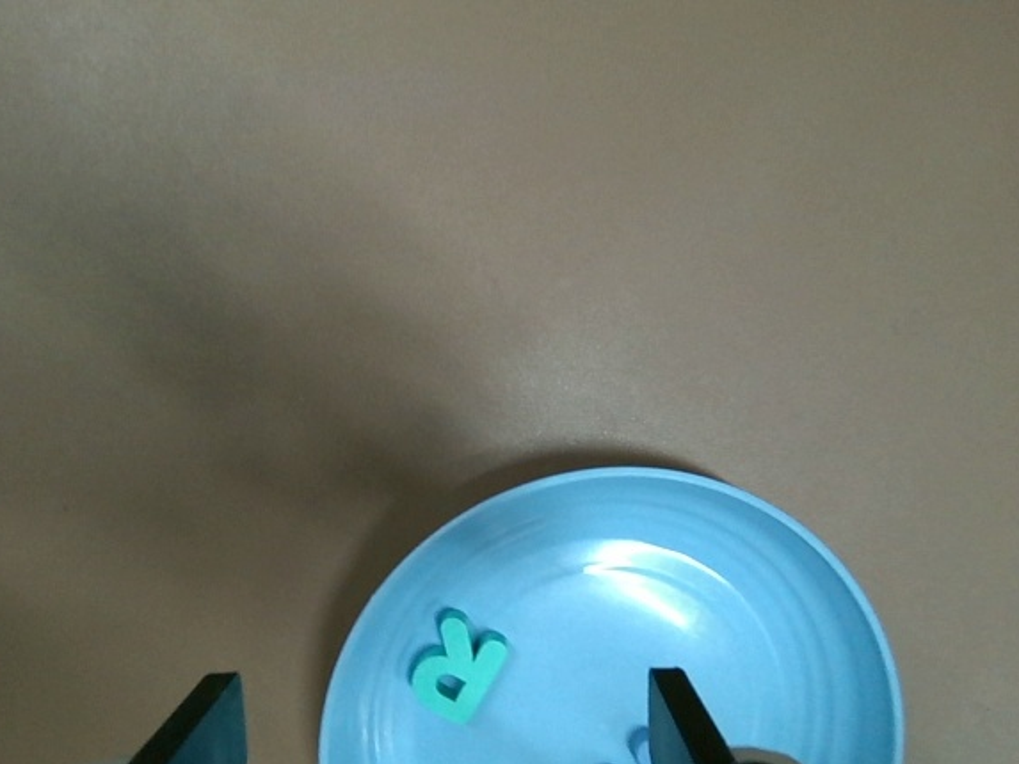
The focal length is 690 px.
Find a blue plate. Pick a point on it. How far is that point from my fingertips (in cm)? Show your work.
Where the fingertips would meet: pixel (447, 679), depth ≈ 16.4 cm
Blue plate: pixel (754, 606), depth ≈ 24.4 cm
Forward = object depth - fingertip depth = 24.4 - 16.4 = 8.0 cm
Right of the fingertips ≈ 10.4 cm
Down from the fingertips ≈ 0.3 cm
Straight-line distance = sqrt(forward^2 + right^2 + down^2) = sqrt(8.0^2 + 10.4^2 + 0.3^2) = 13.1 cm
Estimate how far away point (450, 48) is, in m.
0.23
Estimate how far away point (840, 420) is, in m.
0.25
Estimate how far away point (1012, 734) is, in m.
0.26
